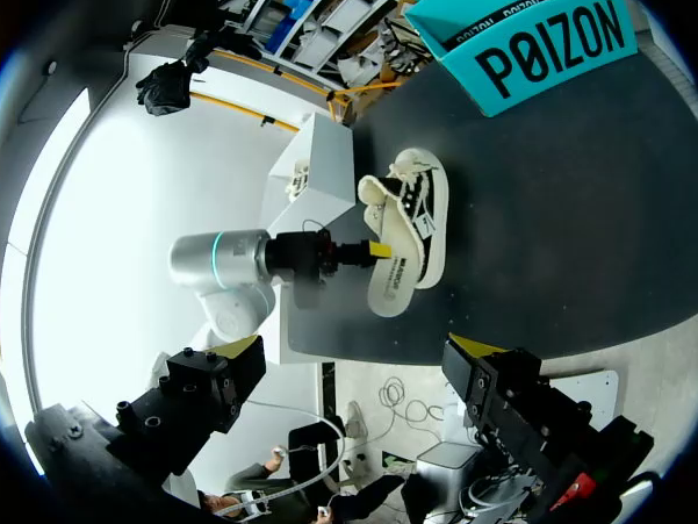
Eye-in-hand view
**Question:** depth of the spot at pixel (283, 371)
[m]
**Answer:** 1.647 meters or so.

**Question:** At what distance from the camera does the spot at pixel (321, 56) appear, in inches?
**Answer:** I'd estimate 65.2 inches.

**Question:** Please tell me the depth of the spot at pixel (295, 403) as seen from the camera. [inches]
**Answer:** Maybe 64.1 inches.

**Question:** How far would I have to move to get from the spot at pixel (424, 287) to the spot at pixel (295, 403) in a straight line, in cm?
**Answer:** Around 171.3 centimeters.

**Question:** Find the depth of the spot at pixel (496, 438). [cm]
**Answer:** 5.4 centimeters, roughly.

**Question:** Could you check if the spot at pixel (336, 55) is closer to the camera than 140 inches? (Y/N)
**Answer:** Y

